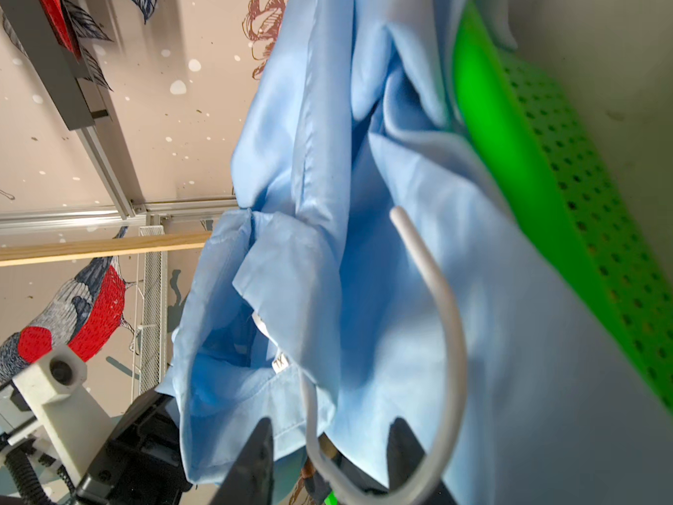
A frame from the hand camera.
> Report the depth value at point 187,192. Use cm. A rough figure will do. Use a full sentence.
Point 187,192 sits 91 cm from the camera.
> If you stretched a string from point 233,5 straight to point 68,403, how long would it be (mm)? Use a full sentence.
Point 68,403 lies at a distance from point 233,5 of about 588 mm.
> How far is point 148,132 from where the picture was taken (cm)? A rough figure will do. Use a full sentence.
From the viewpoint of this photo, point 148,132 is 72 cm away.
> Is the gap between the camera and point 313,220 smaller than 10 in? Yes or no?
Yes
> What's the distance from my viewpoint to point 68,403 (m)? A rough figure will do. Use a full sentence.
The range from the camera to point 68,403 is 0.24 m.
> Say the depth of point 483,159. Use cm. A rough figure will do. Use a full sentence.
Measured from the camera, point 483,159 is 9 cm away.
